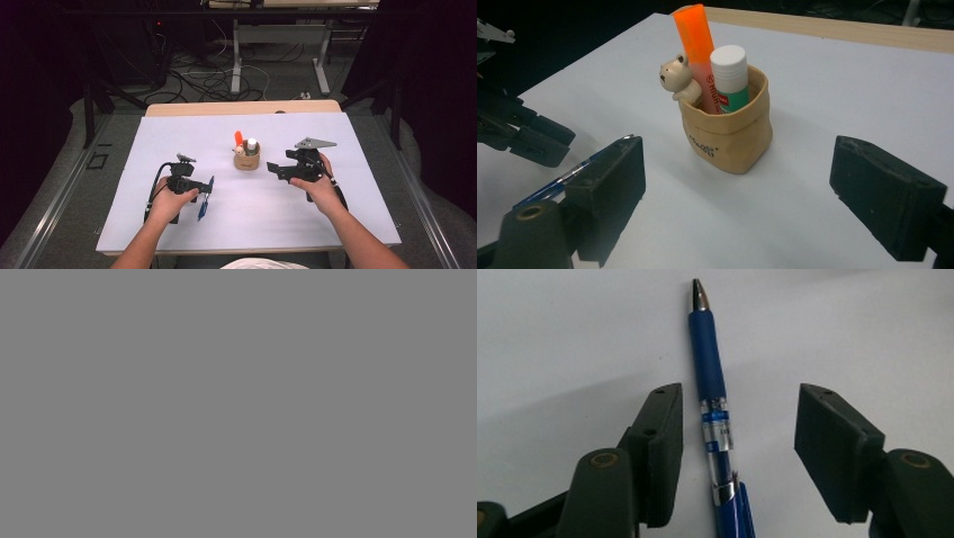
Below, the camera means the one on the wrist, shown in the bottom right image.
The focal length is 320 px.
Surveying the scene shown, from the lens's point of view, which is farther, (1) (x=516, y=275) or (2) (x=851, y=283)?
(2) (x=851, y=283)

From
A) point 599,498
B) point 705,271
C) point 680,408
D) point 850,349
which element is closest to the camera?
point 599,498

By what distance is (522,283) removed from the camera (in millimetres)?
123

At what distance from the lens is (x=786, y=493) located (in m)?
0.148

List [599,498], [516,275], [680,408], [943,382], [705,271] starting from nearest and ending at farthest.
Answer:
[599,498], [680,408], [516,275], [705,271], [943,382]

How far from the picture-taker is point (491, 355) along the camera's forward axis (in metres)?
0.116

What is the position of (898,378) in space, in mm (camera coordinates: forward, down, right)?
(182, -15, 107)

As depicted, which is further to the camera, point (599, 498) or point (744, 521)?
point (744, 521)

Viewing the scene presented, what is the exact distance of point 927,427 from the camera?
0.185m

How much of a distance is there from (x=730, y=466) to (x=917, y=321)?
15.6 cm

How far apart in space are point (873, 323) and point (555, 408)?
171mm

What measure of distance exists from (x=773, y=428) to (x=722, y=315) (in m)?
0.059

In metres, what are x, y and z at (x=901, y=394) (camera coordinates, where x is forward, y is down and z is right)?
(0.181, -0.005, 0.108)

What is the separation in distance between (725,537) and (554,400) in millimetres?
87

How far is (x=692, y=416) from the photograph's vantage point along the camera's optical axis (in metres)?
0.138

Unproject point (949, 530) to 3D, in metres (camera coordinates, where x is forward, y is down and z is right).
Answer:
(0.054, 0.022, 0.041)

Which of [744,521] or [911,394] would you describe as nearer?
[744,521]

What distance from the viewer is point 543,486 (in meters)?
0.115

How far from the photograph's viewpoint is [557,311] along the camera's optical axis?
125 millimetres

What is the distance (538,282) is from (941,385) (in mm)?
226

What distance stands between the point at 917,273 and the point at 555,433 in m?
0.227

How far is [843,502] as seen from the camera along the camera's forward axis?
84 mm

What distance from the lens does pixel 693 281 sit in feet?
0.458
